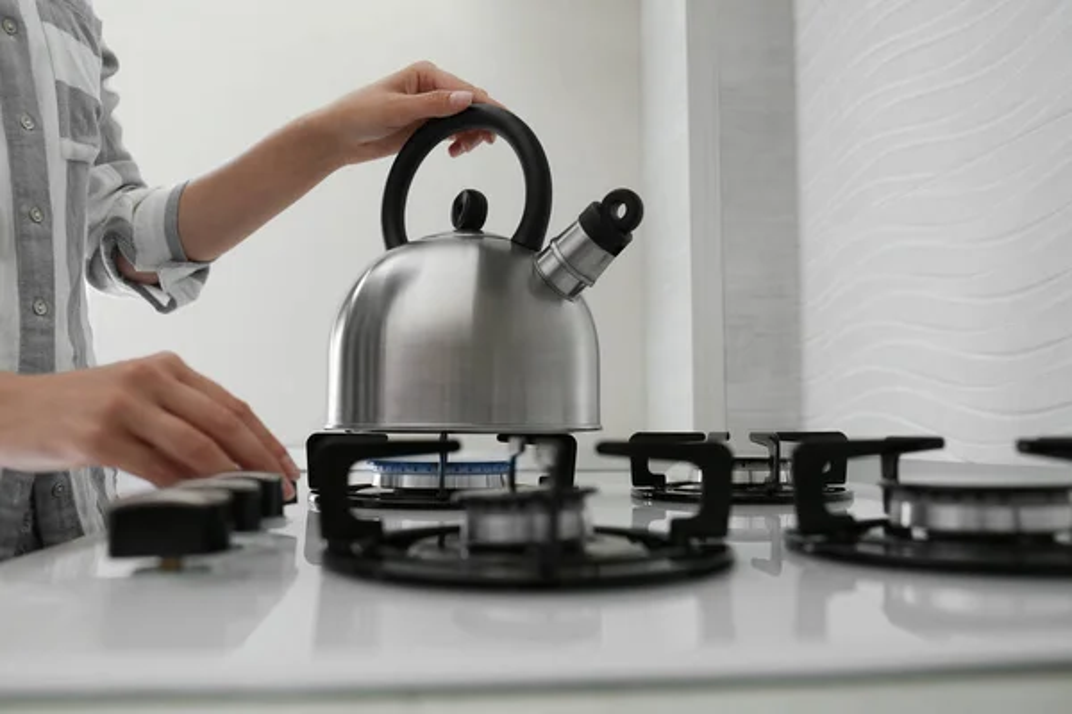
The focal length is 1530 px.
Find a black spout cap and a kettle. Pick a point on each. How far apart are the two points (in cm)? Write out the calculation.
Black spout cap: pixel (613, 220), depth ~ 105.3 cm
Kettle: pixel (477, 307), depth ~ 109.3 cm
Gap across the image ~ 11.2 cm
Depth gap = 109.3 - 105.3 = 4.0 cm
Distance = sqrt(gap across the image**2 + depth gap**2) = sqrt(11.2**2 + 4.0**2) = 11.9 cm
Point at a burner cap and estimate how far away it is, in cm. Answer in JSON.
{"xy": [431, 475], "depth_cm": 118.5}
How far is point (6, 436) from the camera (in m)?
0.893
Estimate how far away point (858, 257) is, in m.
1.601
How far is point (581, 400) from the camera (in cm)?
113.6
